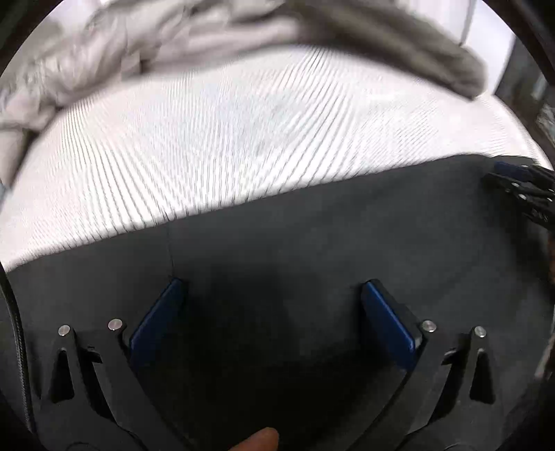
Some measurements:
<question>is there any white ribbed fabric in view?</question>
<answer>yes, there is</answer>
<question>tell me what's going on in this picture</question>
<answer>a black gripper with blue on the inner sides of its fingers is open over a dark piece of cloth. behind that is a pale ribbed fabric, with some greyish cloth bunched up further back. a bit of a fingertip pokes in at the bottom edge, and part of another black device shows on the right.</answer>
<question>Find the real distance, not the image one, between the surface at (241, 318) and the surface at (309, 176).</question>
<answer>116mm</answer>
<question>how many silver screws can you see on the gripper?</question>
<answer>there are four silver screws showing.</answer>
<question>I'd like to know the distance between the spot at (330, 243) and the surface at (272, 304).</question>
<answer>53mm</answer>
